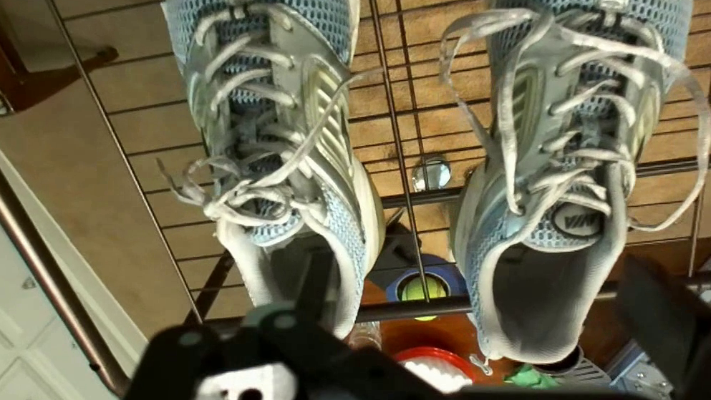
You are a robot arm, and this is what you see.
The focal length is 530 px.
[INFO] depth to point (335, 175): 0.260 metres
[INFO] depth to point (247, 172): 0.236 metres
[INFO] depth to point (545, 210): 0.229 metres
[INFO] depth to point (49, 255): 0.299 metres
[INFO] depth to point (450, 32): 0.272 metres
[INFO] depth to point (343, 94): 0.268 metres
